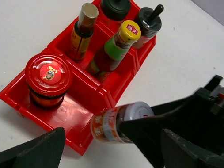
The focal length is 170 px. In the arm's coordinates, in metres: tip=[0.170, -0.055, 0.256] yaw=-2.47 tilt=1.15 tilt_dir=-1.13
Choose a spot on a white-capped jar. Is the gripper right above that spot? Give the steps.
White-capped jar: pixel (112, 126)
Going straight down, the gripper lands at: (63, 137)
Offset right in the image: about 0.045 m
Offset up in the image: about 0.012 m
Image right, in the arm's axes = (cos(yaw), sin(yaw)) = (cos(-2.47), sin(-2.47)) = (-0.783, -0.622)
Image up, in the arm's axes = (-sin(yaw), cos(yaw)) = (0.622, -0.783)
Move = offset right * image right + offset up * image up = 0.045 * (-0.783, -0.622) + 0.012 * (0.622, -0.783) = (-0.028, -0.037) m
Goal = tip + move = (0.170, -0.055) + (-0.028, -0.037) = (0.142, -0.092) m
Length of the move = sqrt((-0.028)^2 + (-0.037)^2) = 0.046 m
Lined up (within 0.02 m)? 0.046 >= 0.02, so no
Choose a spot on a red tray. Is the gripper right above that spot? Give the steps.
Red tray: pixel (75, 116)
Going straight down, the gripper lands at: (63, 137)
Offset right in the image: about 0.021 m
Offset up in the image: about 0.044 m
Image right, in the arm's axes = (cos(yaw), sin(yaw)) = (cos(-2.47), sin(-2.47)) = (-0.783, -0.622)
Image up, in the arm's axes = (-sin(yaw), cos(yaw)) = (0.622, -0.783)
Move = offset right * image right + offset up * image up = 0.021 * (-0.783, -0.622) + 0.044 * (0.622, -0.783) = (0.011, -0.048) m
Goal = tip + move = (0.170, -0.055) + (0.011, -0.048) = (0.181, -0.103) m
Length of the move = sqrt(0.011^2 + (-0.048)^2) = 0.049 m
Lined up (within 0.02 m)? 0.049 >= 0.02, so no
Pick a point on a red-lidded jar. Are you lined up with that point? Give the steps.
Red-lidded jar: pixel (48, 75)
Going straight down, the gripper lands at: (63, 137)
Offset right in the image: about -0.048 m
Offset up in the image: about 0.081 m
Image right, in the arm's axes = (cos(yaw), sin(yaw)) = (cos(-2.47), sin(-2.47)) = (-0.783, -0.622)
Image up, in the arm's axes = (-sin(yaw), cos(yaw)) = (0.622, -0.783)
Move = offset right * image right + offset up * image up = -0.048 * (-0.783, -0.622) + 0.081 * (0.622, -0.783) = (0.088, -0.034) m
Goal = tip + move = (0.170, -0.055) + (0.088, -0.034) = (0.258, -0.089) m
Length of the move = sqrt(0.088^2 + (-0.034)^2) = 0.094 m
Lined up (within 0.02 m)? 0.094 >= 0.02, so no
